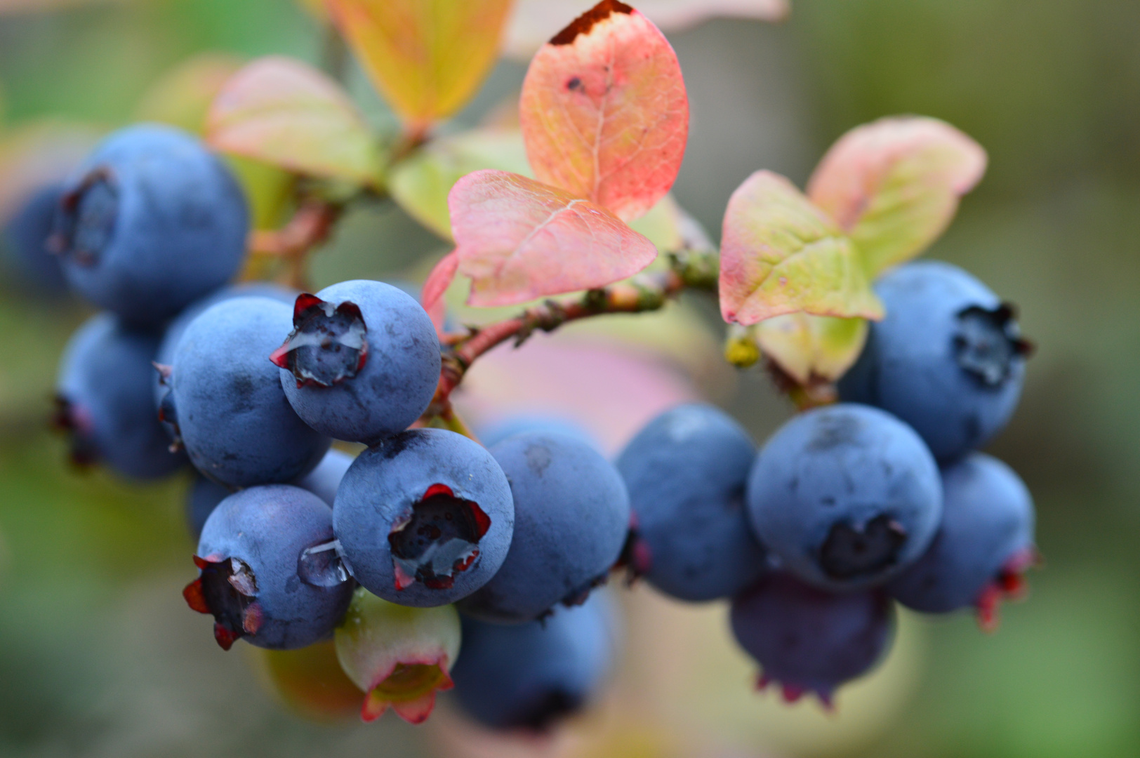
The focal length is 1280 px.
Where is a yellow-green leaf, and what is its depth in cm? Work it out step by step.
Pixel: (896, 184)
Edge pixels: (832, 217), (976, 144)
Size in the image = sqrt((976 - 832)^2 + (217 - 144)^2) = 161 px
Physical size: about 1.3 cm
Distance from the camera = focal length * physical size / size in the image = 1280 * 1.3 / 161 = 10.3 cm
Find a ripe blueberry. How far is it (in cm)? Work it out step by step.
Pixel: (151, 224)
Edge pixels: (93, 302), (206, 149)
Size in the image = sqrt((206 - 93)^2 + (302 - 149)^2) = 190 px
Physical size: about 1.5 cm
Distance from the camera = focal length * physical size / size in the image = 1280 * 1.5 / 190 = 10.1 cm
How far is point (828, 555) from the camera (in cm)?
9.2
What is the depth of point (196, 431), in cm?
8.2
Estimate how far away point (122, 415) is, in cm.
10.8
